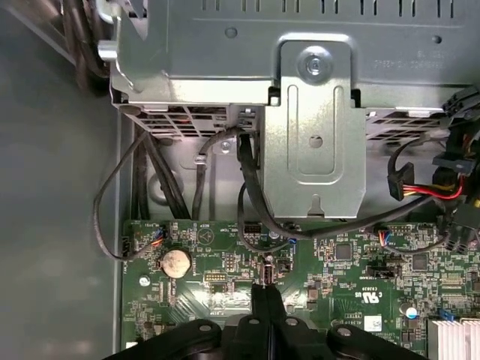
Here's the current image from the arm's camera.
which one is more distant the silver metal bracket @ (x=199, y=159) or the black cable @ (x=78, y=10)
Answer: silver metal bracket
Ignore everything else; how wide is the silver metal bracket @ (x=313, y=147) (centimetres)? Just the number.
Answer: 4.9
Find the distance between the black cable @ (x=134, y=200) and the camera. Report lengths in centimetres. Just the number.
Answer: 22.9
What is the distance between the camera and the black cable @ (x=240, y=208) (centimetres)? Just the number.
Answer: 22.4
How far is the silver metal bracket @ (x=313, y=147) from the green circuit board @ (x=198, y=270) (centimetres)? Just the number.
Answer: 13.0
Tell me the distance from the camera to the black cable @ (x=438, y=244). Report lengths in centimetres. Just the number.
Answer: 21.3
